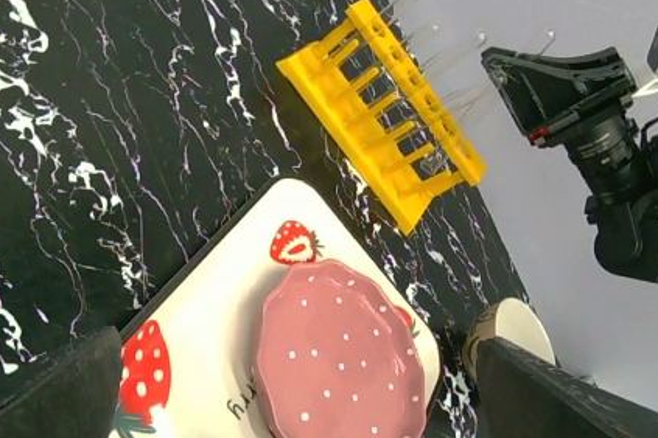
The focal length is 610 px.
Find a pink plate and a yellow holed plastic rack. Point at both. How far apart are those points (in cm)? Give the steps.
Pink plate: at (339, 373), depth ≈ 52.5 cm
Yellow holed plastic rack: at (353, 123), depth ≈ 65.7 cm
Gap across the image ≈ 24.9 cm
Depth gap = 65.7 - 52.5 = 13.2 cm
Distance = √(gap across the image² + depth gap²) = √(24.9² + 13.2²) = 28.2 cm
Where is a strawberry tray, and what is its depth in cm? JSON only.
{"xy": [190, 426], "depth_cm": 42.3}
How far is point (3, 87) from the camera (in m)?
0.422
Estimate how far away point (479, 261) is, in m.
0.788
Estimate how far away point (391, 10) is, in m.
0.884
